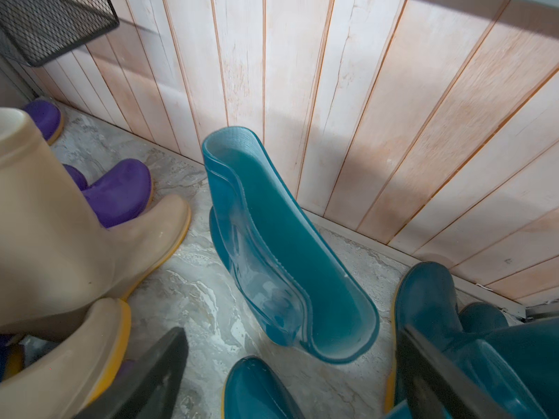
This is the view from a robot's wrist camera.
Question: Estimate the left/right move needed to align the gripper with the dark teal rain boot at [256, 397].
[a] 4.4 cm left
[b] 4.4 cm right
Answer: [a] 4.4 cm left

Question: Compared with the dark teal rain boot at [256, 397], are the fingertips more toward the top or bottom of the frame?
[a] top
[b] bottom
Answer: [a] top

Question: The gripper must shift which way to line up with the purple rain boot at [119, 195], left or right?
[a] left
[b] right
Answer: [a] left

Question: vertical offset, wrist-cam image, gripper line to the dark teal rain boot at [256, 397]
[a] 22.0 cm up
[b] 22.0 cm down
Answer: [b] 22.0 cm down

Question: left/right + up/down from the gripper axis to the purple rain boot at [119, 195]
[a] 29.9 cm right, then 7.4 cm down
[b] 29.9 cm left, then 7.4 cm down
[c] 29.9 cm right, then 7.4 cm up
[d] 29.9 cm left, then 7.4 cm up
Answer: [b] 29.9 cm left, then 7.4 cm down

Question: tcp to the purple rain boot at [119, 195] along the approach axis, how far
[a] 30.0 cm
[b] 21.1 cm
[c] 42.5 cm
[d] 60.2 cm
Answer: [a] 30.0 cm

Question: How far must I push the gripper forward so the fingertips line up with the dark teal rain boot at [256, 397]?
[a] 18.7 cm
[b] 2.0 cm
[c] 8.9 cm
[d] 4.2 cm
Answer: [c] 8.9 cm

